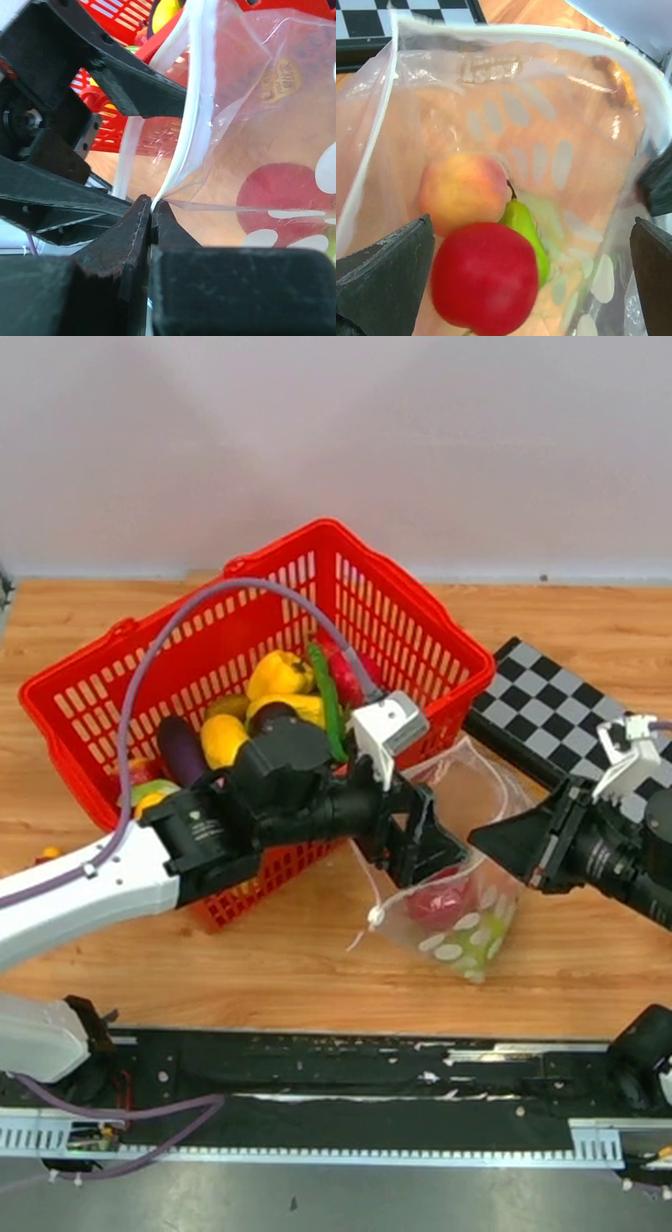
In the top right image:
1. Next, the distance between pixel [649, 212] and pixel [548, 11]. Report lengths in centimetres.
Approximately 49.9 cm.
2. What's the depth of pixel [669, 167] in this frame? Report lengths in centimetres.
Approximately 11.6 cm.
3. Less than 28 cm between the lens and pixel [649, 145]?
Yep.
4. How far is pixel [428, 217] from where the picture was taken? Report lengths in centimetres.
Approximately 14.4 cm.
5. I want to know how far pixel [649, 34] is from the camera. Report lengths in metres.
Approximately 0.625 m.
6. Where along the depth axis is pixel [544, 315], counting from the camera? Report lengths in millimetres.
Approximately 376 mm.
